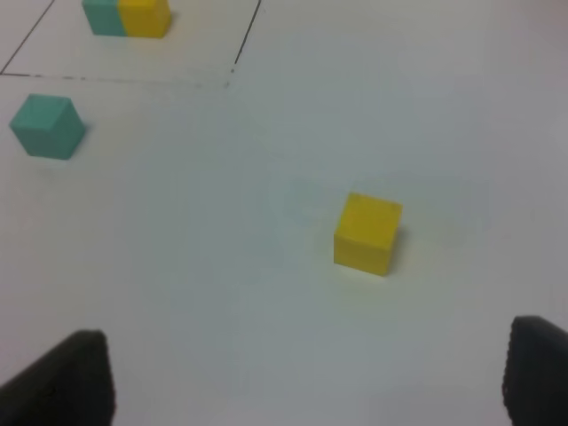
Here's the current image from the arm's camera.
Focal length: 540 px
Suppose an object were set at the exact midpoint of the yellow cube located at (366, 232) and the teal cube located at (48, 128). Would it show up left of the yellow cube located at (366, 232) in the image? yes
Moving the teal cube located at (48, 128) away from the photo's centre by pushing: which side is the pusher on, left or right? right
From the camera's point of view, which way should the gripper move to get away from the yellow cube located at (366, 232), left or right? left
